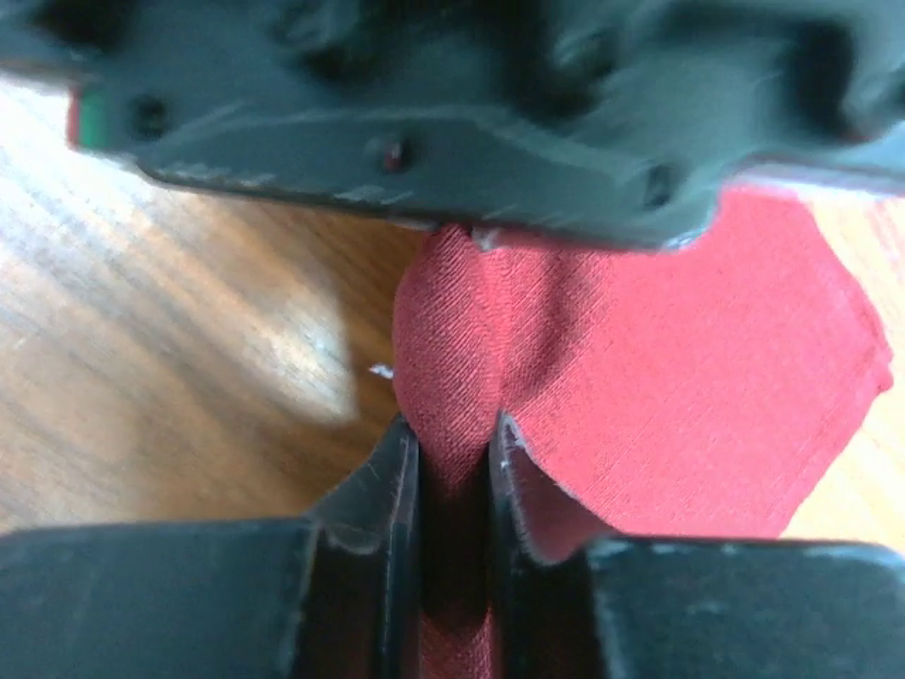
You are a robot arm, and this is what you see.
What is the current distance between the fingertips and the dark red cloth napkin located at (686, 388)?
89 millimeters

